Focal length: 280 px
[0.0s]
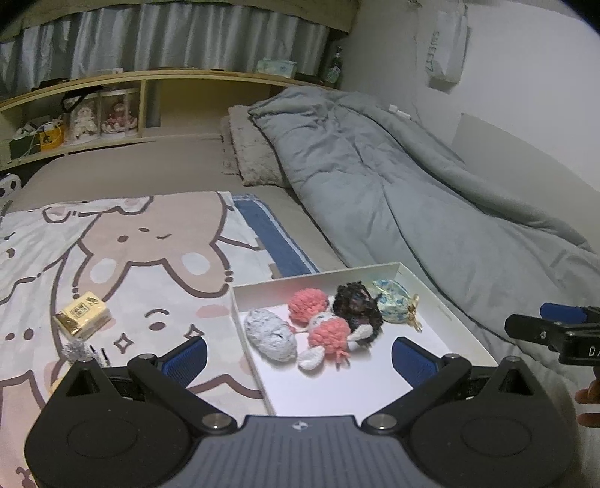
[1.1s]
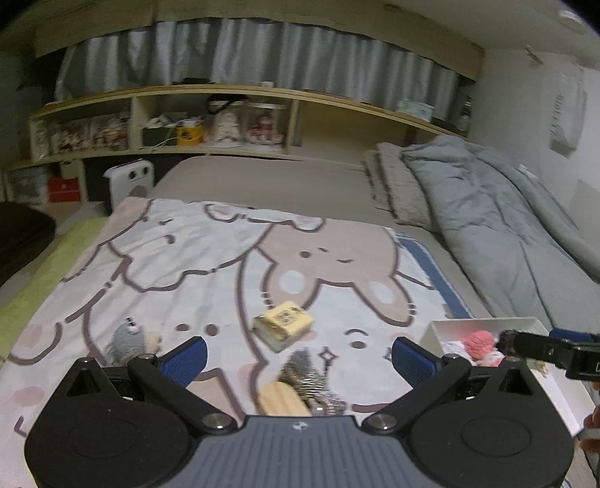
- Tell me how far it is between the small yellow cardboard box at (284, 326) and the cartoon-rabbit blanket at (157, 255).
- ~28.2cm
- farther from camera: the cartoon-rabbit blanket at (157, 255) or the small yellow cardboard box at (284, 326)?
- the cartoon-rabbit blanket
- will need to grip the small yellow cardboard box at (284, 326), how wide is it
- ~7.7cm
